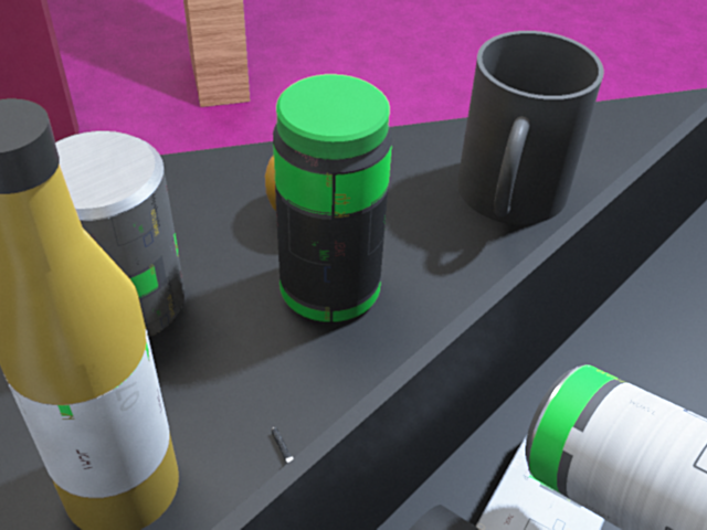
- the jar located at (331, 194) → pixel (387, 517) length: 169 mm.
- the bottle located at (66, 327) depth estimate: 308 mm.
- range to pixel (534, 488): 394 mm.
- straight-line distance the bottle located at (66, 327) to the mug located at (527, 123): 322 mm.
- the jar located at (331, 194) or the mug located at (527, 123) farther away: The mug.
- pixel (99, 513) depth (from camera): 396 mm.
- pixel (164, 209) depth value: 456 mm.
